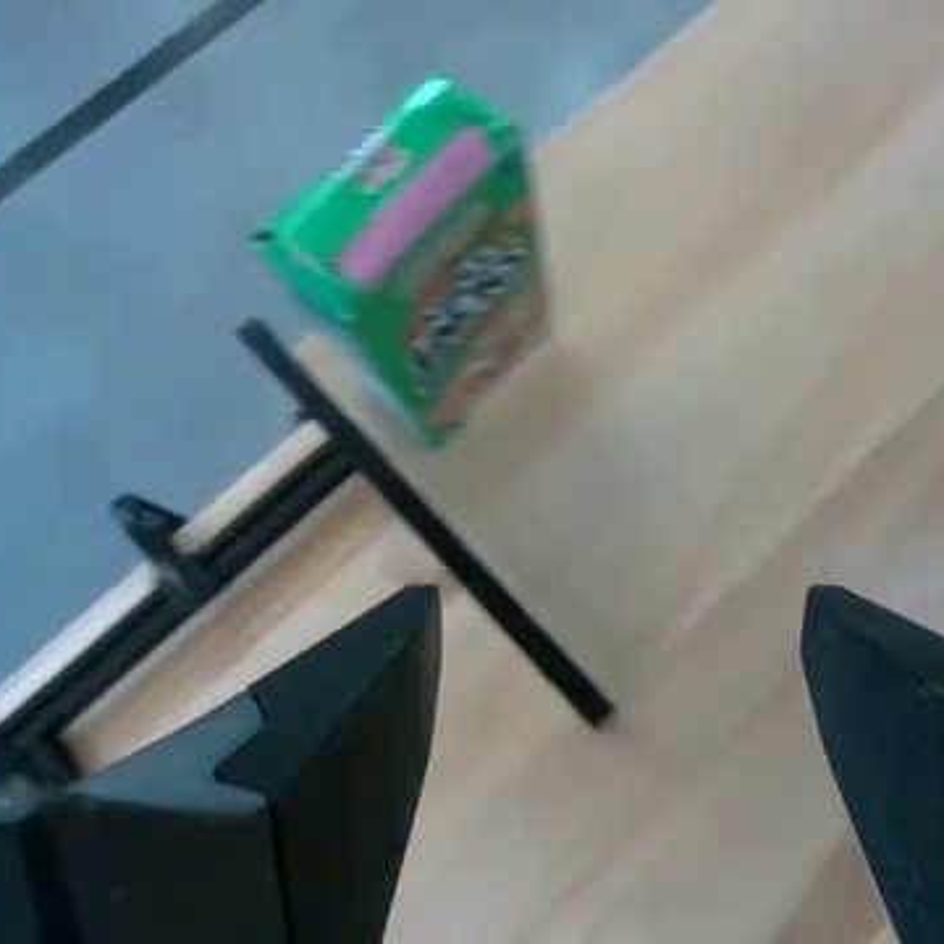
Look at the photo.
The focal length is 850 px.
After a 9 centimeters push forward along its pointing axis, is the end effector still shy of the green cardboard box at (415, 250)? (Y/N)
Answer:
Y.
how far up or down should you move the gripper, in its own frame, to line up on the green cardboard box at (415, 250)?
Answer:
Up: 1.4 inches.
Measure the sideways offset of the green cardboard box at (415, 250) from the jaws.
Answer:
Left: 2.0 inches.
